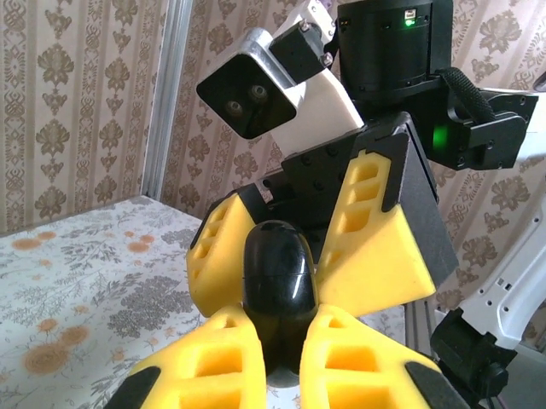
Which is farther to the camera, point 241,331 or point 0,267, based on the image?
point 0,267

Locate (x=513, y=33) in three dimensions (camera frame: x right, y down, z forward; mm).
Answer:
(434, -314, 603)

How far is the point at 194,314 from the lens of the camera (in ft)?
1.717

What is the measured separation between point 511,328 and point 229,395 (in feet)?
1.509

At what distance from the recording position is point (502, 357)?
1.325 feet

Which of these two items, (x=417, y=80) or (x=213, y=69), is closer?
(x=213, y=69)

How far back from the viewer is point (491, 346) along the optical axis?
0.399 meters

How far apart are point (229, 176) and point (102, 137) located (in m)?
0.307

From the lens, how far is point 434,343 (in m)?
0.450

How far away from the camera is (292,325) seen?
0.267 ft

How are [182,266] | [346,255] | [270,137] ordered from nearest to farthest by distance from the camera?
[346,255] → [182,266] → [270,137]

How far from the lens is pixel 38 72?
56.9 centimetres

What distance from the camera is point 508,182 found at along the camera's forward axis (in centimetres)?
65.6

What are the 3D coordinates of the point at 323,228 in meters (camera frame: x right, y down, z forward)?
(0.027, 0.014, 0.191)

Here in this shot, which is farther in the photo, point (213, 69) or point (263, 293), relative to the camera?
point (213, 69)

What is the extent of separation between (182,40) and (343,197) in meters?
0.834

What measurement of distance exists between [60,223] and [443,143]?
2.290ft

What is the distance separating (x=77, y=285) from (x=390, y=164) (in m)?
0.545

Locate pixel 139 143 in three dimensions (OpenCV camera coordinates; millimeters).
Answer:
(-355, -160, 861)

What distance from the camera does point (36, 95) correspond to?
0.578 m

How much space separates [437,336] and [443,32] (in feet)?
1.279

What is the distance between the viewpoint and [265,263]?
0.086 m

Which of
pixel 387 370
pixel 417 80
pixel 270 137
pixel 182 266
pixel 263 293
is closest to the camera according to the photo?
pixel 387 370
